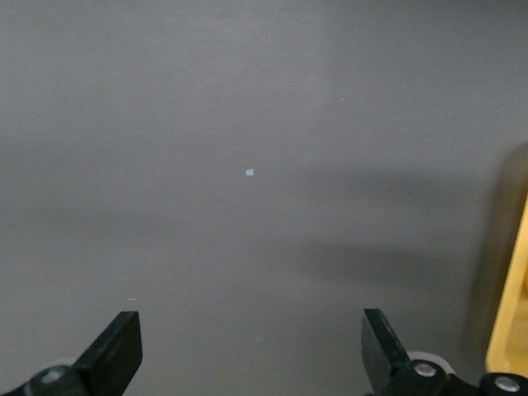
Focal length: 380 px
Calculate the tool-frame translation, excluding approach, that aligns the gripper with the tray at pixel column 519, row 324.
0.265 metres to the right, 0.098 metres down

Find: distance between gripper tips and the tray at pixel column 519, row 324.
0.360 metres

